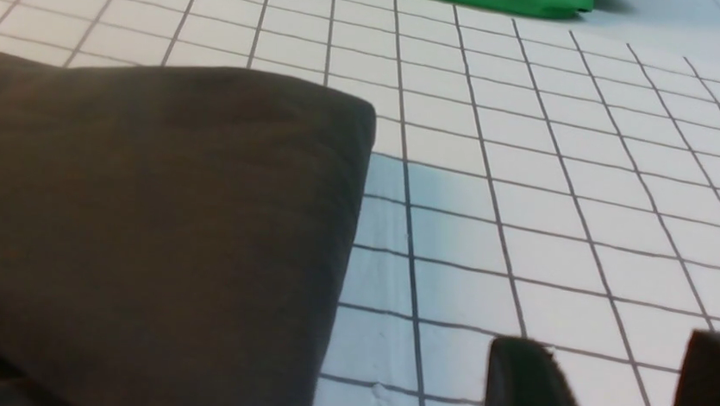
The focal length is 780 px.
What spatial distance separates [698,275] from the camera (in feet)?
1.306

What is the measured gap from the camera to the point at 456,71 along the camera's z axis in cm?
51.7

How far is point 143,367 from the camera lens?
21.6 centimetres

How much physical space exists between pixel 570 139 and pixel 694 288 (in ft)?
0.413

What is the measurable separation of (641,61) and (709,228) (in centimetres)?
20.5

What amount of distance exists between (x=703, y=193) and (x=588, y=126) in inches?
3.05

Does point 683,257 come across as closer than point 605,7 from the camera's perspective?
Yes

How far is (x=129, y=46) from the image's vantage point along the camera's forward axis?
0.450 metres

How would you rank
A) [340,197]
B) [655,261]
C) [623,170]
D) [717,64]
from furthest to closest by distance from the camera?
[717,64]
[623,170]
[655,261]
[340,197]

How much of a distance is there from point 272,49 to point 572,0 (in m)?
0.268

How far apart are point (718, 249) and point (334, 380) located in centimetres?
23.9

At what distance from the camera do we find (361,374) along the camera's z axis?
11.77 inches

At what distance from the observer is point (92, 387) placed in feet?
0.687

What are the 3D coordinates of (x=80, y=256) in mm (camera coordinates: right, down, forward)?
(-88, 17, 244)

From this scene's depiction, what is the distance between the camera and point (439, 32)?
562mm

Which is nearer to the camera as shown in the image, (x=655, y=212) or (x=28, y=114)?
(x=28, y=114)

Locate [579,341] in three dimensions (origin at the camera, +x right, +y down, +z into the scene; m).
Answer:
(0.093, 0.059, 0.340)

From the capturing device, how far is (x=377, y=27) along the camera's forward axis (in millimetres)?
545

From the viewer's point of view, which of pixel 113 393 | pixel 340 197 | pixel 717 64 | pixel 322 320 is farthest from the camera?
pixel 717 64

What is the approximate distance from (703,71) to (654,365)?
348 mm

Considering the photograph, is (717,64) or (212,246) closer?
(212,246)

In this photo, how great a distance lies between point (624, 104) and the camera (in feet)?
1.753

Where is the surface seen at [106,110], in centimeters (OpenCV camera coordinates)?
(-10.6, -3.9, 32.2)
